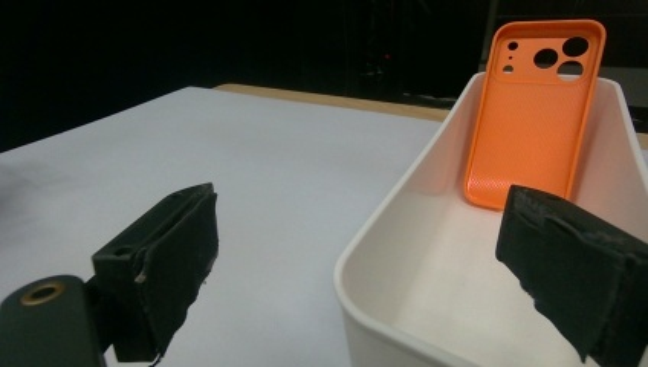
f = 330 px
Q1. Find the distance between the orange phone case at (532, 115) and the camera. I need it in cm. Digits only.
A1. 26.6

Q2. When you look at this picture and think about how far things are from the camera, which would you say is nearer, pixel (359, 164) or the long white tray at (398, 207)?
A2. long white tray at (398, 207)

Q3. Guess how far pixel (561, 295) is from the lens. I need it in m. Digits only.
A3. 0.072

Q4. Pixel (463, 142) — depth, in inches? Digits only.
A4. 11.2

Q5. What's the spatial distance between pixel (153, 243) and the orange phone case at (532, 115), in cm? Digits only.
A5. 29.4

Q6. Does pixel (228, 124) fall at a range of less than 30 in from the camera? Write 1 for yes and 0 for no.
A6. 1

